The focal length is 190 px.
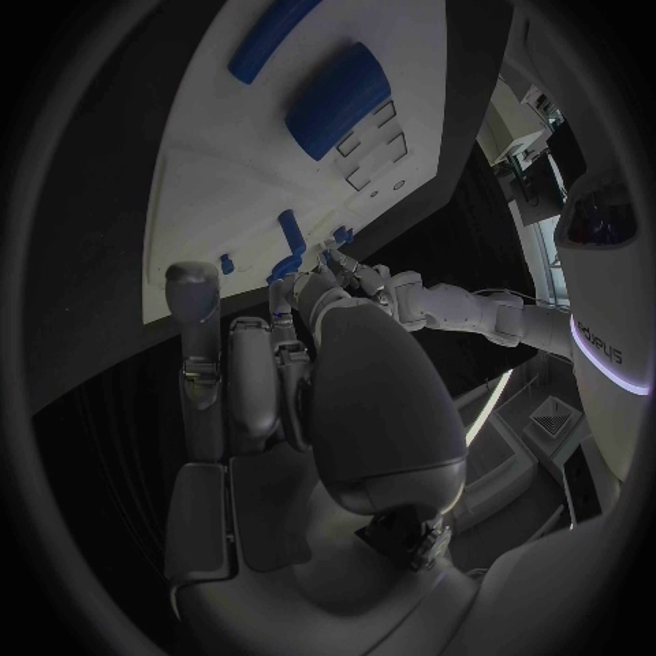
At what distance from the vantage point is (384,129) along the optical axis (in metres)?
0.116

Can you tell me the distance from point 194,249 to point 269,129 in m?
0.100

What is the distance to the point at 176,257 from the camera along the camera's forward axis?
4.84 inches

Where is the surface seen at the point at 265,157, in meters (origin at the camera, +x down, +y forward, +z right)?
(-0.100, 0.110, -0.042)

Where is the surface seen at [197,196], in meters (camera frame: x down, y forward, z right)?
(-0.069, 0.093, -0.083)

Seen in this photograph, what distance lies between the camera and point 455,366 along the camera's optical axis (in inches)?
49.62

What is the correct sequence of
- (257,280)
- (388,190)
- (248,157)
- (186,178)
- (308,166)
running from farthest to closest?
1. (257,280)
2. (388,190)
3. (308,166)
4. (248,157)
5. (186,178)

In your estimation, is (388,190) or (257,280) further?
(257,280)

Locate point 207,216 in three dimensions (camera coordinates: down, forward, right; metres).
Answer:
(-0.066, 0.112, -0.087)

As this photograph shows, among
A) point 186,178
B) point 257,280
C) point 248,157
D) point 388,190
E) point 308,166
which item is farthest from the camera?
point 257,280

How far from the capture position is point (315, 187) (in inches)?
6.95

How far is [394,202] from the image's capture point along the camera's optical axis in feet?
1.056

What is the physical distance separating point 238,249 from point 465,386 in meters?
1.804

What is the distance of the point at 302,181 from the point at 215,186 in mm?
89

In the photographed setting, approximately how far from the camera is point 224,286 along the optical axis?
257mm

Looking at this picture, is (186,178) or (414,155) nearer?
(186,178)

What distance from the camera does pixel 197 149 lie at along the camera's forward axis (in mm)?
70

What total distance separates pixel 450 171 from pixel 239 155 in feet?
1.417

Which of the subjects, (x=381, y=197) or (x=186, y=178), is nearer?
(x=186, y=178)

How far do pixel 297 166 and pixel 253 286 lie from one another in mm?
232

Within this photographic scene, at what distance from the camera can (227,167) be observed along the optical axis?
93 millimetres

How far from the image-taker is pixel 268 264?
28.5 cm

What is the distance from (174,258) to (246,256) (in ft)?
0.302
